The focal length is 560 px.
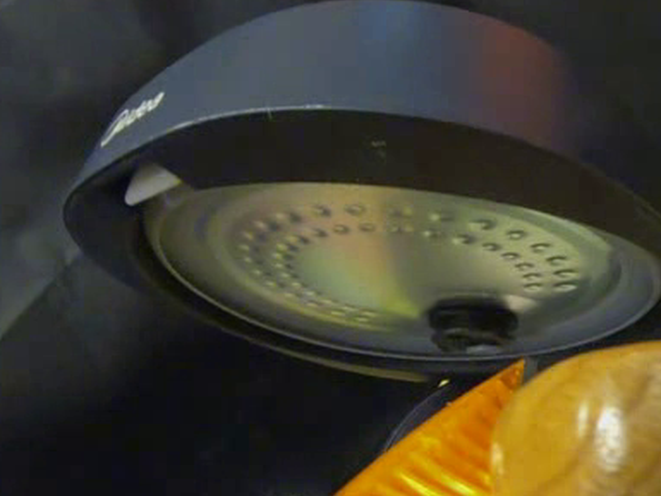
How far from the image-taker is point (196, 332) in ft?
2.988

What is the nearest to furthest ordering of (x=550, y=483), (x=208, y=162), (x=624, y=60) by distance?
(x=550, y=483), (x=208, y=162), (x=624, y=60)

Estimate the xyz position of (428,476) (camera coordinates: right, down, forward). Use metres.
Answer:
(0.015, 0.055, 0.107)

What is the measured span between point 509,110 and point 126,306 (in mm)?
878

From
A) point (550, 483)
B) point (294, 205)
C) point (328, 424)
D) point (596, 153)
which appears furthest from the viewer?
point (328, 424)

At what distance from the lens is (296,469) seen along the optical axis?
873mm

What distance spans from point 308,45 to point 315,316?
0.567ft

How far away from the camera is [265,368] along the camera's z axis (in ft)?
3.064

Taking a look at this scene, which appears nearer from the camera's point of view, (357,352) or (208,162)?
(208,162)

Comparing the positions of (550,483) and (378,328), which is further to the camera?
(378,328)

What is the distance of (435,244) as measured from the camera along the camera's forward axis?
0.590 feet

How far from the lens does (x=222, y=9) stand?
92.6cm

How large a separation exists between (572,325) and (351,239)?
4.14 inches

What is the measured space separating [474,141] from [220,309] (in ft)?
0.593

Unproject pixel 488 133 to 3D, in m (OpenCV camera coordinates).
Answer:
(0.027, -0.023, 0.091)

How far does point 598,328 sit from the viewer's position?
20.7 cm

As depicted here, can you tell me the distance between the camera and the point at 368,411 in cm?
98.2

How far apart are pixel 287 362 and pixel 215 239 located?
792 millimetres

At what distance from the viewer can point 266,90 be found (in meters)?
0.101

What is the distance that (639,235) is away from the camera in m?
0.111

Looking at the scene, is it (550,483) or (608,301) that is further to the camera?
(608,301)

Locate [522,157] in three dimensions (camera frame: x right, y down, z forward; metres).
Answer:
(0.035, -0.019, 0.094)

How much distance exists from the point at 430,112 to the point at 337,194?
6.8 cm
